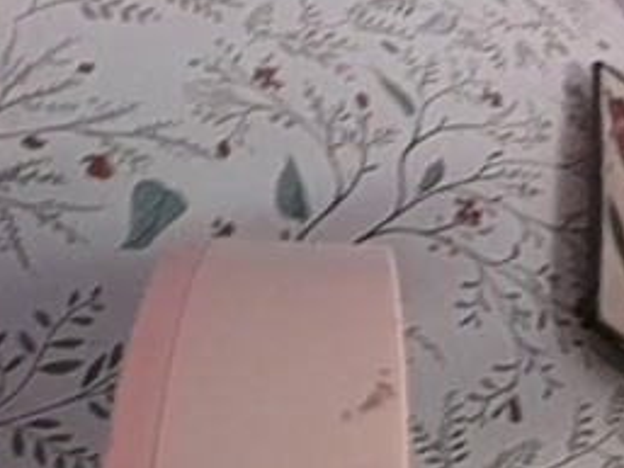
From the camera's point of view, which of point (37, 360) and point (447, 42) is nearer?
point (37, 360)

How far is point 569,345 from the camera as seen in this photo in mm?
353

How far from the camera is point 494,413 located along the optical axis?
31.0 cm

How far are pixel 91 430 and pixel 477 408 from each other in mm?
149

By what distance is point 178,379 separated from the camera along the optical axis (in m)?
0.08

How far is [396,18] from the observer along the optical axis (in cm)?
42.4

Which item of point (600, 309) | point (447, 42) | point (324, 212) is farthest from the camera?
point (447, 42)

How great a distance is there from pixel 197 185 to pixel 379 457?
23.5 centimetres

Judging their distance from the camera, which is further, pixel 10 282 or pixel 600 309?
pixel 600 309

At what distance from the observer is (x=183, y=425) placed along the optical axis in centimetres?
7.2

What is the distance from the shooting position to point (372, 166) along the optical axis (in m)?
0.35

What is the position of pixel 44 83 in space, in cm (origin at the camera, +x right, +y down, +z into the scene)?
(-9.7, -5.7, 29.1)

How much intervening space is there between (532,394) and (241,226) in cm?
13.7

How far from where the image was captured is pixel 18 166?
10.47 inches

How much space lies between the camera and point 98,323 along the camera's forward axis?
0.819 feet

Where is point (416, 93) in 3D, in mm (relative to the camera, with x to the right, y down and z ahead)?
(50, -68, 394)

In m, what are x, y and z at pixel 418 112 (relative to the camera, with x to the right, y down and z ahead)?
(0.050, -0.057, 0.386)

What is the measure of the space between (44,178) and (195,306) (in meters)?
0.20

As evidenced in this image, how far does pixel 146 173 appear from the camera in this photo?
0.29 meters

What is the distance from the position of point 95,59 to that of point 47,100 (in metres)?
0.03

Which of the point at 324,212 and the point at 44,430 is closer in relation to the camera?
the point at 44,430

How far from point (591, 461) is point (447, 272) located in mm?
100

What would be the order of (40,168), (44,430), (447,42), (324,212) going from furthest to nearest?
(447,42) → (324,212) → (40,168) → (44,430)
